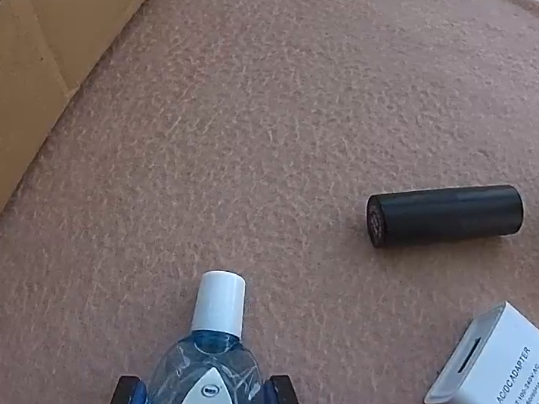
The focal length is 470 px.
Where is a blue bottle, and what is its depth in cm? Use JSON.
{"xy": [206, 387], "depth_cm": 10.8}
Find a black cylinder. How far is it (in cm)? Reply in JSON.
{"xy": [441, 213], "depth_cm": 12.6}
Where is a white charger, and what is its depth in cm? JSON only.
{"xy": [517, 397], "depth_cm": 10.0}
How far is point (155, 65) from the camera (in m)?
0.17
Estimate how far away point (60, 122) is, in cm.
16.0
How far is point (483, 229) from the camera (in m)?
0.13
